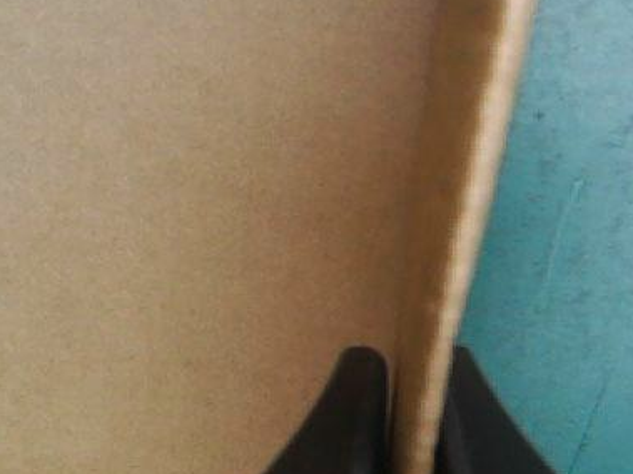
Let me know the depth of the surface at [264, 176]. Tell me briefly.
Answer: 17.1 centimeters, roughly.
What's the range from the camera to the surface at [572, 55]? Tell me briefly.
Answer: Roughly 18.1 centimeters from the viewpoint.
Camera distance of the surface at [159, 212]? Tell me briefly.
Answer: Looks like 17.8 centimeters.
